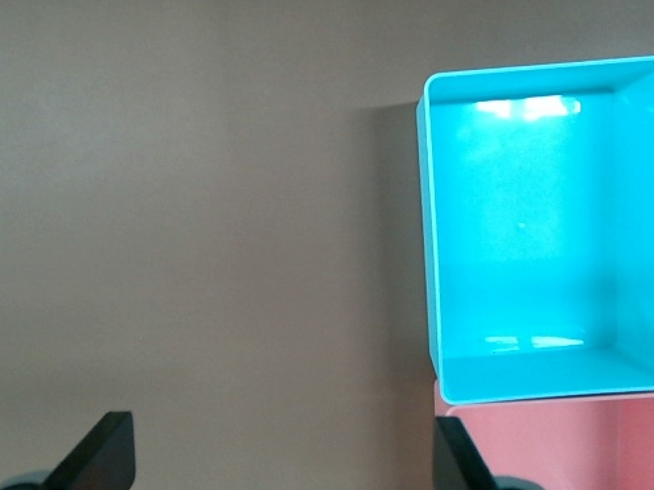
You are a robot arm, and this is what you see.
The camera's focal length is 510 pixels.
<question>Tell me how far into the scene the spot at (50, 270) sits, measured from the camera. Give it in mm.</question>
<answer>596 mm</answer>
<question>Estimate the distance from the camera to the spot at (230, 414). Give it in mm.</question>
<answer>615 mm</answer>
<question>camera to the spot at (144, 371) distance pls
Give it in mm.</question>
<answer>610 mm</answer>
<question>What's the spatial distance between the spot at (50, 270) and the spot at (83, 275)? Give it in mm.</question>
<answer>40 mm</answer>
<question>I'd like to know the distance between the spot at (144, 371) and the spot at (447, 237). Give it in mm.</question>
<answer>392 mm</answer>
